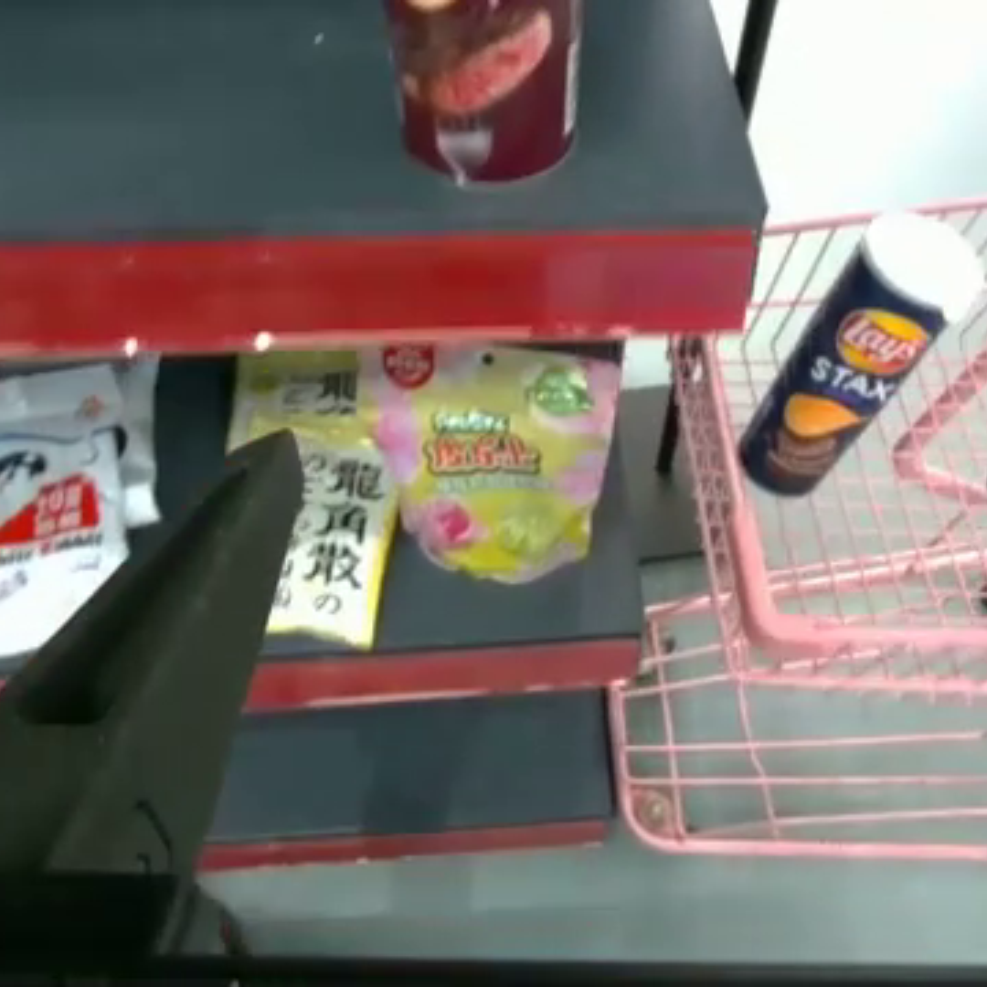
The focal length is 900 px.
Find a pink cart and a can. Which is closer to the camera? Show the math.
Pink cart: pixel (908, 736), depth ~ 115.6 cm
Can: pixel (908, 286), depth ~ 48.2 cm
Comparison: 48.2 < 115.6
Answer: can
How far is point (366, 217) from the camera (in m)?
0.32
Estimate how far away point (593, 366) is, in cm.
57.6
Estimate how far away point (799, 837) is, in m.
1.08
